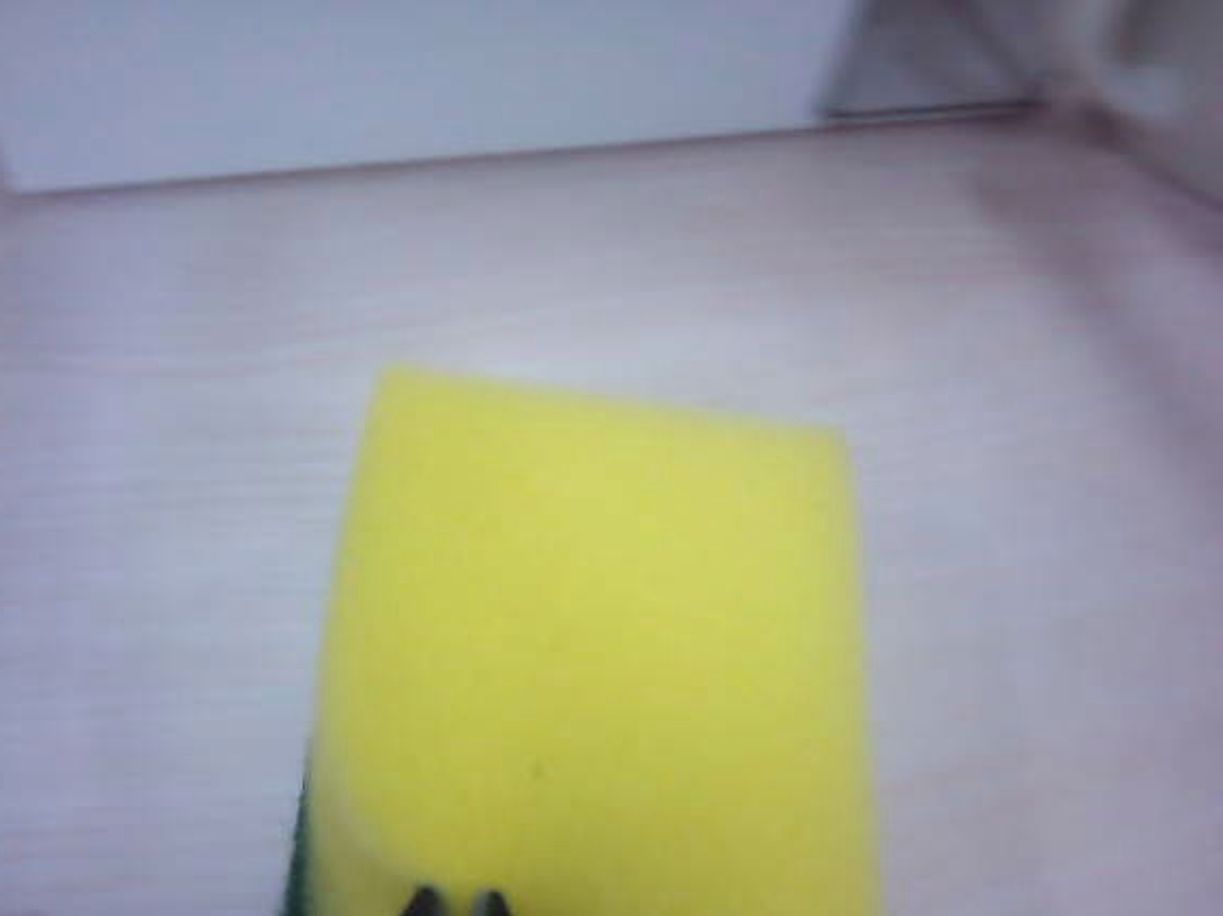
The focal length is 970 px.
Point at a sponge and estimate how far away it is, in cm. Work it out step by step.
Position in the image: (591, 706)
Edges: (320, 700), (863, 700)
Size in the image = 863 - 320 = 543 px
Real size ≈ 7.9 cm
Depth = focal length * real size / size in the image = 970 * 7.9 / 543 = 14.1 cm
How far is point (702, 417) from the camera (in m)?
0.172
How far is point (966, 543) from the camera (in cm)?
16.3
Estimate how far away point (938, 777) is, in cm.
14.1
